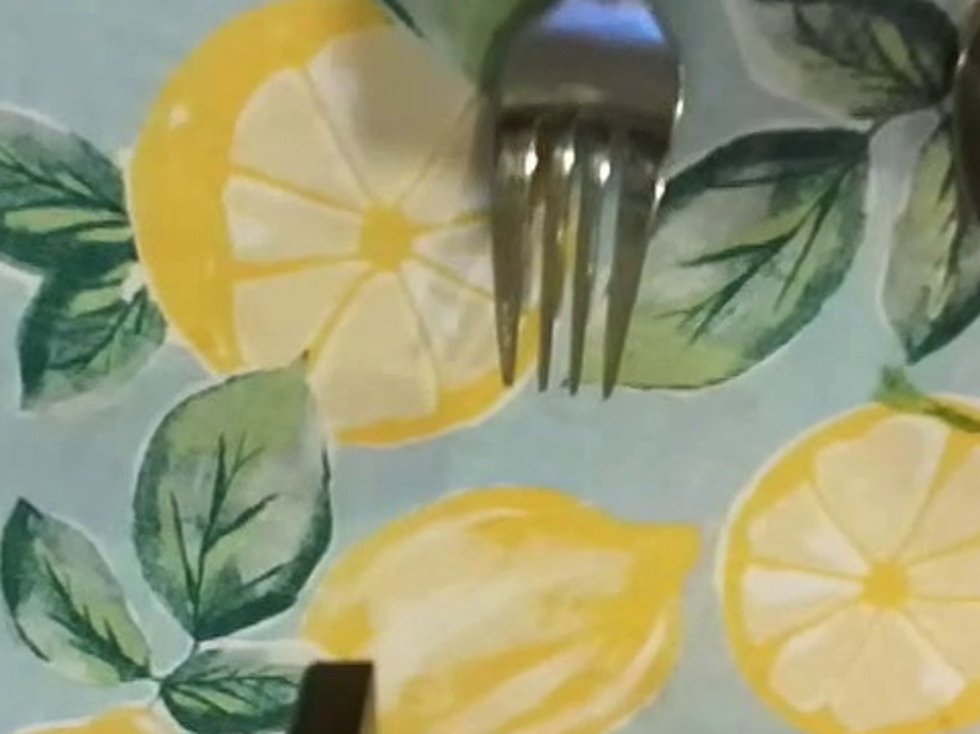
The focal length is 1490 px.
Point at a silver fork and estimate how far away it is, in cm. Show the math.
Location: (590, 55)
Edge pixels: (497, 84), (680, 91)
Span in pixels = √((680 - 497)² + (91 - 84)²) = 183 px
True span ≈ 2.8 cm
Depth = focal length × true span / span in pixels = 1490 × 2.8 / 183 = 22.8 cm
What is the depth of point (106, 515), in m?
0.278
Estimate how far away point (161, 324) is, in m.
0.258
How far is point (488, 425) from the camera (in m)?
0.268
